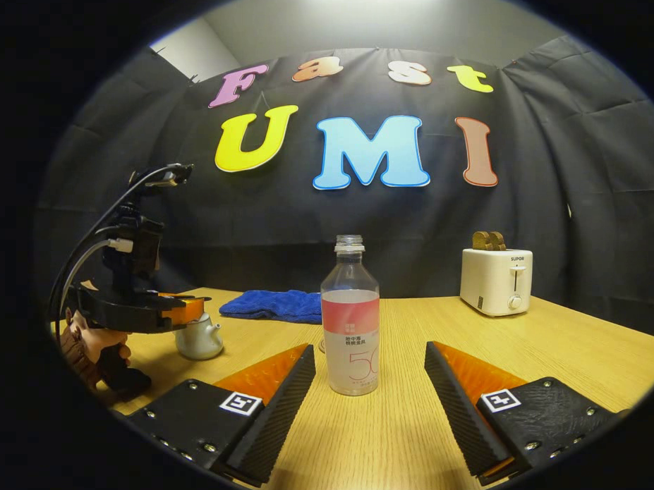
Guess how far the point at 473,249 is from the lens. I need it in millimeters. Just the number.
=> 492
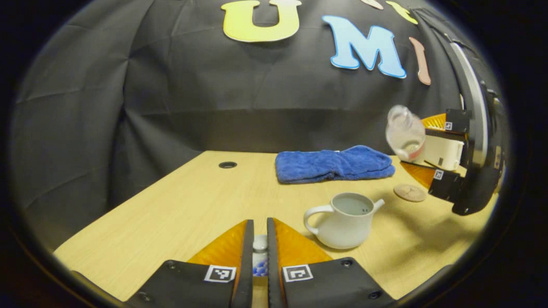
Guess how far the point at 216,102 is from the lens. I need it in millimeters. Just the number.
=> 575
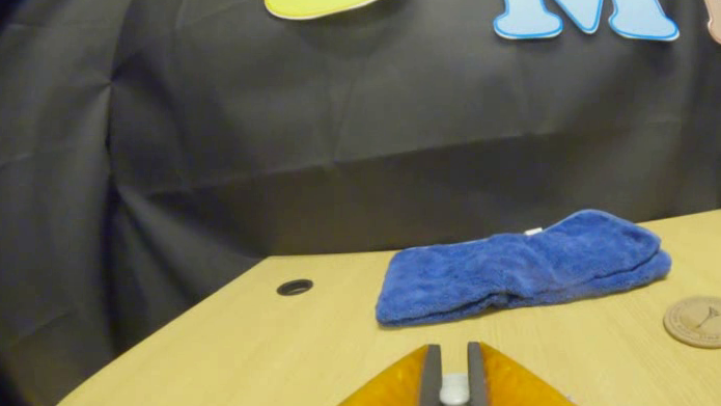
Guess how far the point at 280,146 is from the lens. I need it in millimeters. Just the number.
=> 596
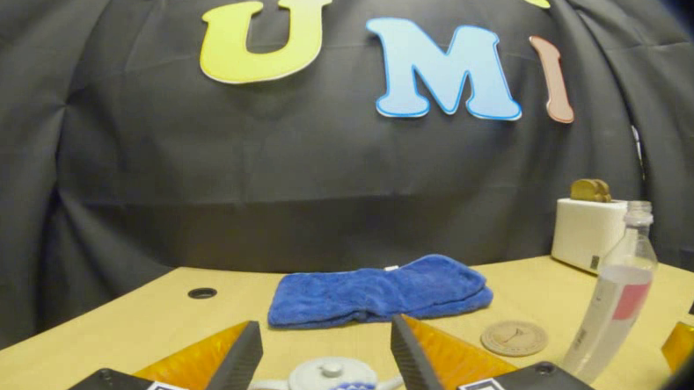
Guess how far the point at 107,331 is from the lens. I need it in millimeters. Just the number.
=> 249
